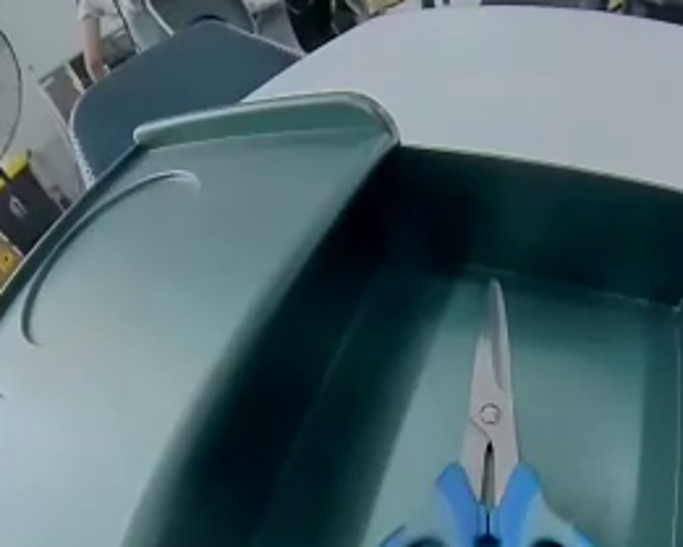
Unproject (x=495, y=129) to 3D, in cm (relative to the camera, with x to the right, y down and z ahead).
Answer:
(11.2, -11.7, 29.3)

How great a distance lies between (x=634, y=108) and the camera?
0.274 meters

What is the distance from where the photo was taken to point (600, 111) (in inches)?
11.03

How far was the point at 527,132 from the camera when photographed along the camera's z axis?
0.919ft

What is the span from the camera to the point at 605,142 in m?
0.247

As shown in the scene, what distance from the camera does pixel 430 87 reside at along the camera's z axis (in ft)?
1.244

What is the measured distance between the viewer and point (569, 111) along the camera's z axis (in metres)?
0.290

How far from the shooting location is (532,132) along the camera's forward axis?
0.279 metres

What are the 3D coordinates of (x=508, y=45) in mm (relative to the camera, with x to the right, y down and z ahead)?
(175, -278, 424)

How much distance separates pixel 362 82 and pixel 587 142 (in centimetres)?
25.9

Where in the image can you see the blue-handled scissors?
(490, 488)

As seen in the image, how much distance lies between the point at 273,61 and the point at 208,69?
0.332 feet

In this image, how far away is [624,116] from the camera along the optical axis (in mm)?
268
